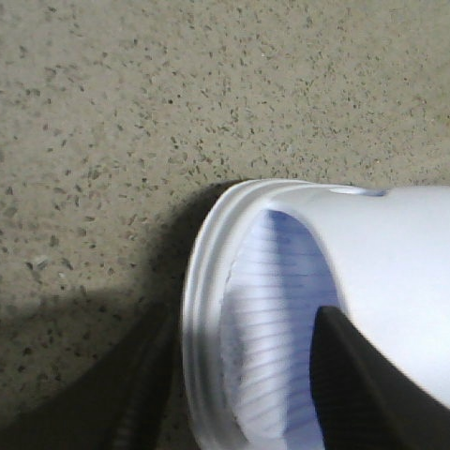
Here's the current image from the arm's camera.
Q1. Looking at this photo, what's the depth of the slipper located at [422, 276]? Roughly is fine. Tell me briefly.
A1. Looks like 6 inches.

